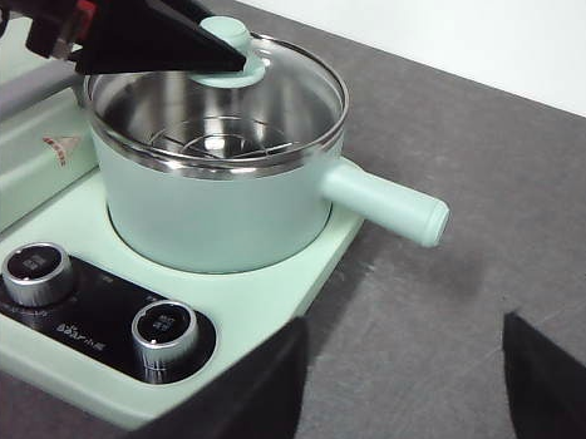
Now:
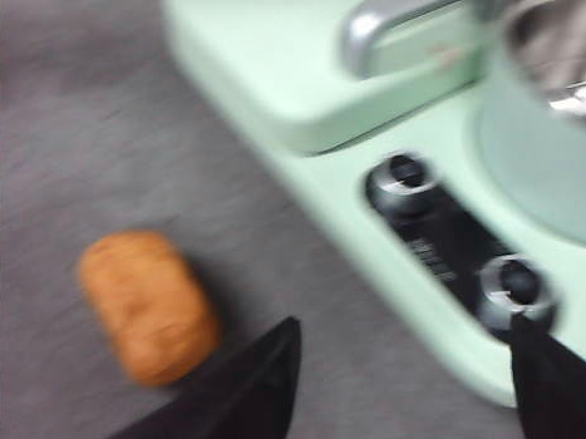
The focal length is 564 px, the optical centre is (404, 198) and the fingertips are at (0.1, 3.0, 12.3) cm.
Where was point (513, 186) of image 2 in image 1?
[146, 244]
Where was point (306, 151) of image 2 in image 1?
out of view
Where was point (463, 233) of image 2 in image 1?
[110, 301]
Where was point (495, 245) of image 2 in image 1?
[143, 300]
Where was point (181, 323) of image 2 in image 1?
out of view
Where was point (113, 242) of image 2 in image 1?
out of view
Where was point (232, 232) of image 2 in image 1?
out of view
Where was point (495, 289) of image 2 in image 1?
[146, 336]
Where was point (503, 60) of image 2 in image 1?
[100, 138]
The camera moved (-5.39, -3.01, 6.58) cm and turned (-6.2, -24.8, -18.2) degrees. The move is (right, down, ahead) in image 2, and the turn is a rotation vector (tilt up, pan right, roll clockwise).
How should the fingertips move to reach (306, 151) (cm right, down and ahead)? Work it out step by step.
Match in image 1: out of view, so can't triangulate
Depth by eye ≈ 33.3 cm
Right of the camera = (x - centre x) × depth / focal length = (306 - 404) × 33.3 / 564 = -5.8 cm
Down from the camera = (y - centre y) × depth / focal length = (151 - 198) × 33.3 / 564 = -2.8 cm
Offset = (right, down, depth) - fingertips = (-5.8, -2.8, 33.3) - (0.1, 3.0, 12.3) = (-5.9, -5.8, 21.0) cm
Between the fingers? no
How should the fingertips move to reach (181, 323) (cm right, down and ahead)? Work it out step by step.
Match in image 1: out of view, so can't triangulate
Depth by eye ≈ 27.7 cm
Right of the camera = (x - centre x) × depth / focal length = (181 - 404) × 27.7 / 564 = -11.0 cm
Down from the camera = (y - centre y) × depth / focal length = (323 - 198) × 27.7 / 564 = 6.1 cm
Offset = (right, down, depth) - fingertips = (-11.0, 6.1, 27.7) - (0.1, 3.0, 12.3) = (-11.1, 3.1, 15.4) cm
Between the fingers? no
